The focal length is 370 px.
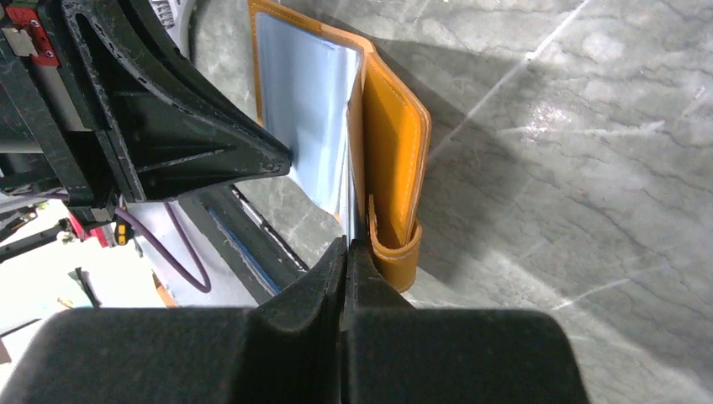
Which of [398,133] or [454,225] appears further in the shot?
[454,225]

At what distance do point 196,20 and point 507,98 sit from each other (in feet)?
0.80

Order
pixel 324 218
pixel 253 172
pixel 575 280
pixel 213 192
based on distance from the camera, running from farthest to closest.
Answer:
pixel 213 192 → pixel 324 218 → pixel 253 172 → pixel 575 280

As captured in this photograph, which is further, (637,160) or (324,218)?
(324,218)

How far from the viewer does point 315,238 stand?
255 mm

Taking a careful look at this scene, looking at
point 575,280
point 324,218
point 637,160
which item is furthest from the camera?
point 324,218

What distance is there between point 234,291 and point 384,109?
0.36 metres

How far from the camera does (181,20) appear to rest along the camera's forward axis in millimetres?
261

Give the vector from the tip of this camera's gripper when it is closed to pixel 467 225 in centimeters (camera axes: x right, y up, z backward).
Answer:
(5.0, 0.8, -0.6)

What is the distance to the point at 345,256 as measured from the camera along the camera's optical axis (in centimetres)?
12.1

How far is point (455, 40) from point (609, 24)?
0.157 ft

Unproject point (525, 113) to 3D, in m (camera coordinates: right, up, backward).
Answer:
(0.055, 0.029, -0.122)

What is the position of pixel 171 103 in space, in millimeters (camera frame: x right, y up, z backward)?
(-86, 44, -163)

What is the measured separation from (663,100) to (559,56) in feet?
0.10

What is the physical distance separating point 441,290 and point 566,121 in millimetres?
100

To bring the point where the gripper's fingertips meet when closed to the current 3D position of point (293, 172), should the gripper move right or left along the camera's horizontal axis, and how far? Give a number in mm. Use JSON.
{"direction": "left", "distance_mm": 38}

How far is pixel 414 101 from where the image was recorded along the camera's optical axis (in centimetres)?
13.3

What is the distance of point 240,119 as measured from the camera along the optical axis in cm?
19.4

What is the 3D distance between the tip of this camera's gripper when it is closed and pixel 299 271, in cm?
15.6

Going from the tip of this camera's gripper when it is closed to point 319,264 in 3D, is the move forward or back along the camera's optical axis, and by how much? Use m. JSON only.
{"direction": "back", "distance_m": 0.039}

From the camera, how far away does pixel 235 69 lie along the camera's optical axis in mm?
250

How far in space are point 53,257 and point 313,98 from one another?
328.0cm

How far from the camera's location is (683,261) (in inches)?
4.10

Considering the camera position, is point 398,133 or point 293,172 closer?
point 398,133

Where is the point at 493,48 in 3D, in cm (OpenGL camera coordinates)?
(4.4, 5.1, -12.1)

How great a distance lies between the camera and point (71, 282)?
8.855 feet

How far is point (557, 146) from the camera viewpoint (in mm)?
118
